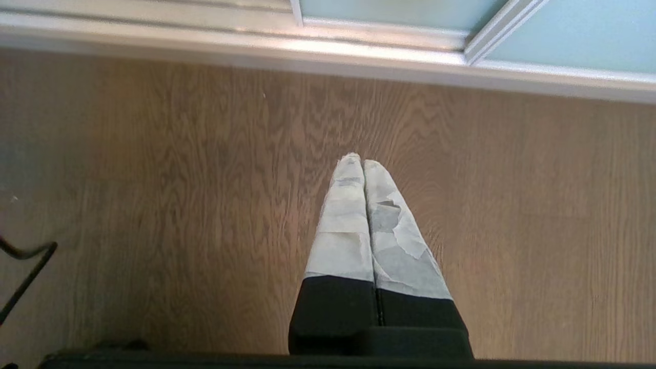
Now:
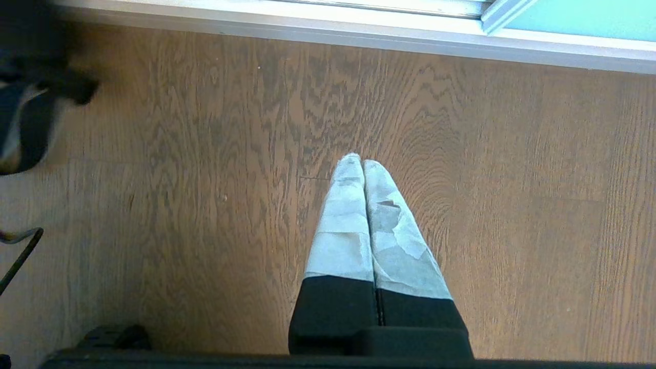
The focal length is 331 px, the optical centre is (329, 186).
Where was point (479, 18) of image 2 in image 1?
[463, 51]
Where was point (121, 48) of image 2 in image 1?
[139, 78]
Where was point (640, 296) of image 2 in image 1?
[632, 312]
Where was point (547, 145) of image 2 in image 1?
[532, 165]
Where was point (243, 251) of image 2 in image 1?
[246, 267]
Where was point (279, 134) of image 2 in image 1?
[281, 155]
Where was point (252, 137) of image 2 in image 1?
[257, 158]
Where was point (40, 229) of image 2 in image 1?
[54, 244]
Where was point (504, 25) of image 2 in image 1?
[484, 57]
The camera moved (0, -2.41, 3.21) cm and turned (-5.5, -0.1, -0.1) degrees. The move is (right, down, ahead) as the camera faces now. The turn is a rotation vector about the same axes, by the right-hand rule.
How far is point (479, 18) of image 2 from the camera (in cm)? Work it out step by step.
Same point in image 1: (463, 51)
Lens distortion: small
Without the rotation = (463, 51) rotated by (5.5, 0.1, 0.1) degrees = (470, 12)
Shift in x = 470 − 479 = -9 px, too small to triangulate
Depth by eye ≈ 45.7 cm
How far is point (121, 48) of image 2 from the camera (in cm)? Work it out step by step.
Same point in image 1: (139, 78)
Lens distortion: small
Without the rotation = (139, 78) rotated by (5.5, 0.1, 0.1) degrees = (133, 41)
Shift in x = 133 − 121 = 12 px
Pixels from centre = 133 − 329 = -196 px
Depth = (focal length × move right − pixels from centre × move ahead) ÷ shift = (331 × 0 − (-196) × 3.21) ÷ 12 = (0 − (-629.16)) ÷ 12 = 629.16 ÷ 12 = 52.4 cm
